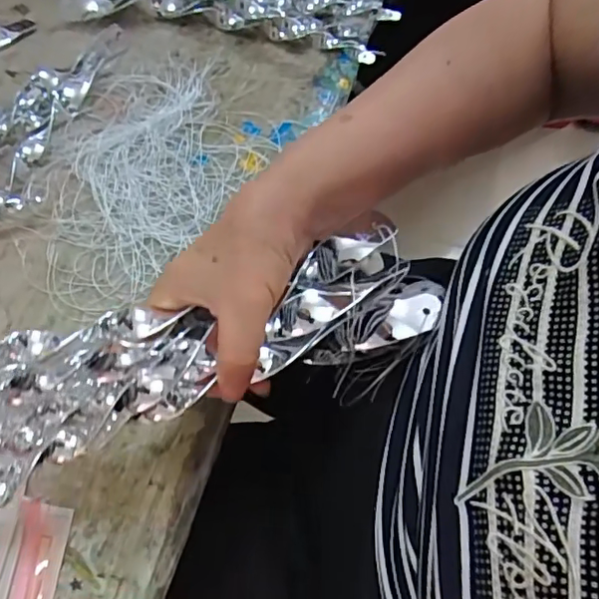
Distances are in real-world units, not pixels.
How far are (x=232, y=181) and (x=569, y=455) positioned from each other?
33.1 centimetres

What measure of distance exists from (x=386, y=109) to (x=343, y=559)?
10.64 inches

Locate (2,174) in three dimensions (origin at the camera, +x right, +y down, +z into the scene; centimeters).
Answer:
(-25.1, -10.6, 44.9)

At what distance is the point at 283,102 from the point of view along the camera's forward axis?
0.519 metres

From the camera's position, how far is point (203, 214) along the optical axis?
44.8 centimetres

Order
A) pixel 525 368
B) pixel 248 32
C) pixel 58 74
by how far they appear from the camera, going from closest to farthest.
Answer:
pixel 525 368
pixel 58 74
pixel 248 32

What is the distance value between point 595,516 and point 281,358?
16.9 centimetres

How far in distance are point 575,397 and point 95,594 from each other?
27.4 cm

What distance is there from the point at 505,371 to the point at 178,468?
21.2cm

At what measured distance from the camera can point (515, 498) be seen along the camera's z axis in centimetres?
21.2

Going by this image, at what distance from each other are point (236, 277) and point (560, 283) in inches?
5.66

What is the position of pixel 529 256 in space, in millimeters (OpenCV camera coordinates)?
(99, -19, 263)

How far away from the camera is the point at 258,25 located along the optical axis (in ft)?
1.784

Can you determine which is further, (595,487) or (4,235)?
(4,235)

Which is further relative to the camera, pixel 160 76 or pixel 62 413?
pixel 160 76

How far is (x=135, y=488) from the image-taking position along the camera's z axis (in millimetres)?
347

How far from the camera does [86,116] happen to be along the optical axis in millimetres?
490

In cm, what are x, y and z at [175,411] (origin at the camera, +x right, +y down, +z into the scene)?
(-6.6, 5.9, 29.4)

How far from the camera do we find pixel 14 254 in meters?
0.416

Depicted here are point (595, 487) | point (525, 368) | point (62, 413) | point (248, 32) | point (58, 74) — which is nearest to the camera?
point (595, 487)

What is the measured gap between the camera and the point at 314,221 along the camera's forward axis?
0.313m

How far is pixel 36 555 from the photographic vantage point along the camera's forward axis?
32.0 cm

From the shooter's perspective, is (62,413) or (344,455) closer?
(62,413)
